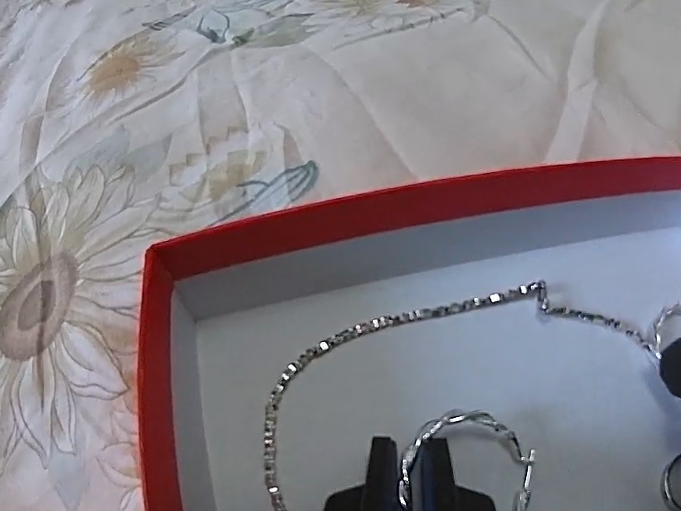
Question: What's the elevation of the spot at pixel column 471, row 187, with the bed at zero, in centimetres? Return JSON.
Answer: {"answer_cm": 2.8}

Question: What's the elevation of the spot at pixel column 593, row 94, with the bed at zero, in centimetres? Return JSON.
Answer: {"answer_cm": 0.0}

